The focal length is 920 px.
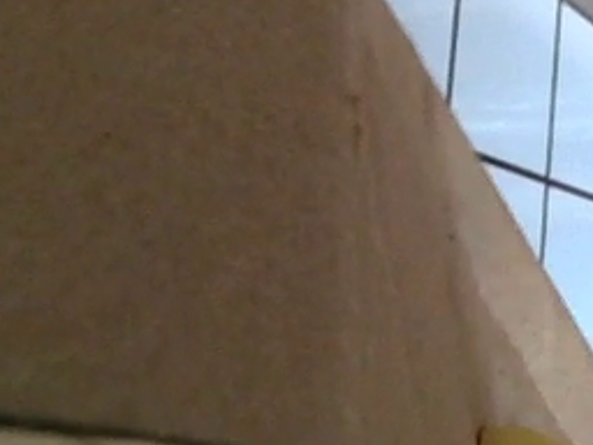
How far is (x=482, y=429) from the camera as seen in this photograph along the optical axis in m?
0.088

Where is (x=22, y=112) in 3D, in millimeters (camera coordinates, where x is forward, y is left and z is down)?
(57, 16, -7)

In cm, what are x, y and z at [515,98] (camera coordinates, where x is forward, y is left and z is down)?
(42.7, -10.5, -5.9)

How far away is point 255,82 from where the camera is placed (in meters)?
0.064

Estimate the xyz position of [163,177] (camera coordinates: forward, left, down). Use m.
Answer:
(0.058, 0.008, -0.003)

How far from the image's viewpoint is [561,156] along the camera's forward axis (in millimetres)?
468

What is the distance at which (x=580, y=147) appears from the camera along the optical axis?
48.6 cm

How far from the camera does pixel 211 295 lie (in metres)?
0.055

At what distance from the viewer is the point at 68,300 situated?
5.2cm

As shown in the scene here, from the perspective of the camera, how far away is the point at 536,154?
17.48 inches

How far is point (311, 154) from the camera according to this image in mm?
62

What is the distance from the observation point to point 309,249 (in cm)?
5.9
